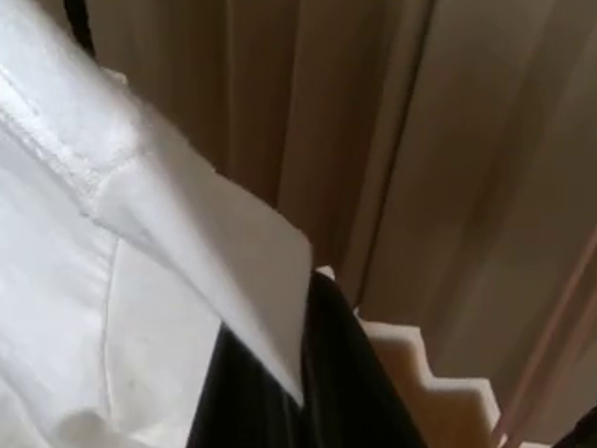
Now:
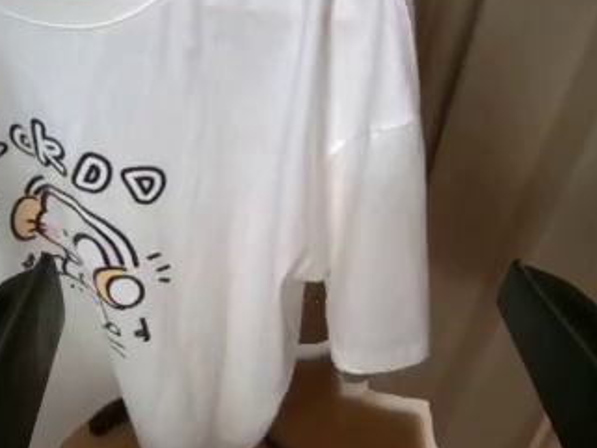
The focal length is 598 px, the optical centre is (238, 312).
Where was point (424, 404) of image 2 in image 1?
[415, 330]
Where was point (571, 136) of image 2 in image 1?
[569, 33]
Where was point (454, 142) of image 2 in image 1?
[441, 48]
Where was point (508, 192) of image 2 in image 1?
[500, 101]
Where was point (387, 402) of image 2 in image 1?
[380, 330]
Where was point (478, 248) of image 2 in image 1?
[470, 164]
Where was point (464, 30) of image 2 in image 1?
out of view
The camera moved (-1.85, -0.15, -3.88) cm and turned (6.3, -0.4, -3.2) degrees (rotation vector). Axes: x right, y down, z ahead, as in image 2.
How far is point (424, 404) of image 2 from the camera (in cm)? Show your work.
Same point in image 1: (415, 330)
Lens distortion: small
With the camera's turn undone = (415, 330) rotated by (-6.3, 0.4, 3.2) degrees = (418, 407)
Parallax in x = 418 - 424 = -6 px, too small to triangulate
Depth ≈ 129.8 cm
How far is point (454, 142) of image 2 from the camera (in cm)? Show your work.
Same point in image 1: (441, 48)
Lens distortion: small
With the camera's turn undone = (441, 48) rotated by (-6.3, 0.4, 3.2) degrees = (450, 134)
Parallax in y = 134 - 142 = -8 px, too small to triangulate
Depth ≈ 83.8 cm
